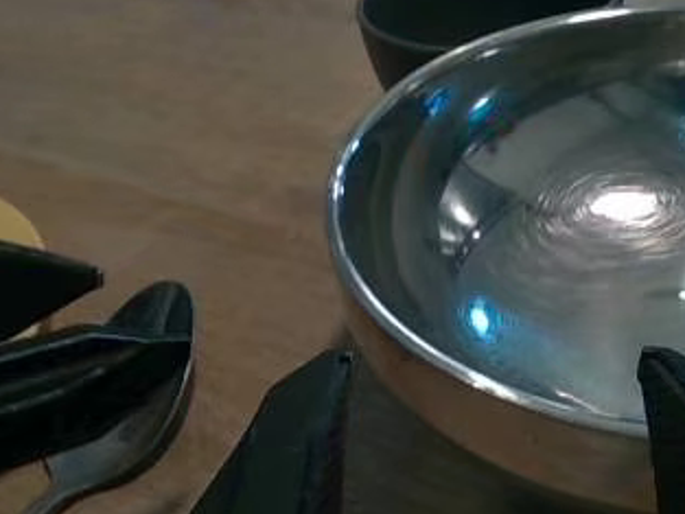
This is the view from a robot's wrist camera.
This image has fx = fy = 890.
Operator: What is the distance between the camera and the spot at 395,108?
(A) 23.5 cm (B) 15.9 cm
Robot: (A) 23.5 cm
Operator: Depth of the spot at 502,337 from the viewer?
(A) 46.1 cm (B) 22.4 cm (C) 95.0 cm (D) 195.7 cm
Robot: (B) 22.4 cm
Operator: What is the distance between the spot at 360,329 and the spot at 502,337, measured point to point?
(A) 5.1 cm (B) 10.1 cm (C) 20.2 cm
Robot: (A) 5.1 cm
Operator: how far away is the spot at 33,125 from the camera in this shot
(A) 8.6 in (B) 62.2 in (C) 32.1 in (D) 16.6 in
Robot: (D) 16.6 in
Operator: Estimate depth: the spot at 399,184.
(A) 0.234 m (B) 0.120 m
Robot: (A) 0.234 m
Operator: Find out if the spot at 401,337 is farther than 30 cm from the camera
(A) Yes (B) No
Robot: (B) No
